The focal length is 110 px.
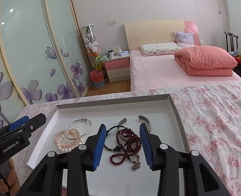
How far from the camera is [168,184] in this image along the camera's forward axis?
0.039 metres

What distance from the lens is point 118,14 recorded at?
5.052 feet

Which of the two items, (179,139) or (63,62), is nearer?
(179,139)

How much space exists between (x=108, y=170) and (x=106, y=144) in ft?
0.182

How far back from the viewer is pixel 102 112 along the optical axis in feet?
0.878

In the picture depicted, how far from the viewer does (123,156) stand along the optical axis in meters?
0.165

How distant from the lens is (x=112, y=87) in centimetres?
187.4

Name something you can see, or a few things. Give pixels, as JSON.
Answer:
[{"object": "black bead bracelet", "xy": [110, 147]}, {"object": "floral cloth", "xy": [219, 125]}, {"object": "dark red bead strand", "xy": [129, 143]}, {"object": "open silver cuff", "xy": [145, 120]}]

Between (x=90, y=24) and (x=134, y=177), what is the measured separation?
7.013 feet

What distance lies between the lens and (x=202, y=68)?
2.531 feet

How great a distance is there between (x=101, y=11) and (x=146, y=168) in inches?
88.51

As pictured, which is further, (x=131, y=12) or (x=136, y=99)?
(x=131, y=12)

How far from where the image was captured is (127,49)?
6.363 ft

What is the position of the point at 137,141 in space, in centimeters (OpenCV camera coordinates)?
(3.0, 7.5, 17.5)

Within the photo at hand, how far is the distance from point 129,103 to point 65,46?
5.331 ft

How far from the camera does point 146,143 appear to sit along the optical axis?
3.32 inches

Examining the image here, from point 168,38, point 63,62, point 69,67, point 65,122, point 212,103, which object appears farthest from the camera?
point 168,38

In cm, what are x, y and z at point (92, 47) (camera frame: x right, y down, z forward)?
(-52.2, -92.8, 177.1)
